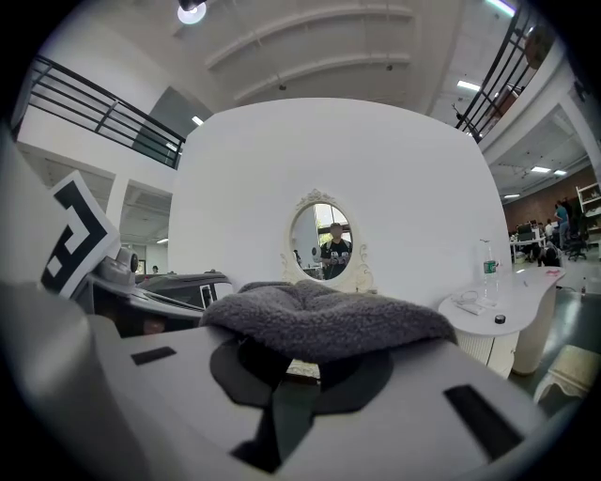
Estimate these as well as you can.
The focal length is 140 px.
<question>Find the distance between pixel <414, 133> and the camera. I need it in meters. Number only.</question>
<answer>0.827</answer>
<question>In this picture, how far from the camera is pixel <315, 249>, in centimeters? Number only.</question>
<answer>102.2</answer>
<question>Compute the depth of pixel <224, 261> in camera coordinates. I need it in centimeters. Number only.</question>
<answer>124.4</answer>
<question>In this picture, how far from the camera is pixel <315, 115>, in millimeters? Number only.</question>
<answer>1088</answer>
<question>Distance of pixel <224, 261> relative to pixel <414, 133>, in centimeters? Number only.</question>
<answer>202.2</answer>
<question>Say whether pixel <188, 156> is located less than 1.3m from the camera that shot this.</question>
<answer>no</answer>
